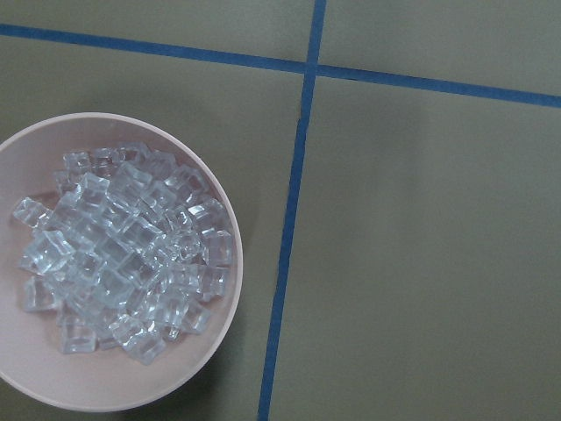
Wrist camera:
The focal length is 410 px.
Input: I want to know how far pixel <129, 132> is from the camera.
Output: Maybe 0.293 m.
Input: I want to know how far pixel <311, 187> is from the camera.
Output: Maybe 0.365 m.
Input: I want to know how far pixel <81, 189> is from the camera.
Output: Maybe 0.315 m.
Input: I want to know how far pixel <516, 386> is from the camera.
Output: Maybe 0.367 m.
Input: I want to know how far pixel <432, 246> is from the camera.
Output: Maybe 0.365 m.
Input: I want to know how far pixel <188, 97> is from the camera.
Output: Maybe 0.365 m.
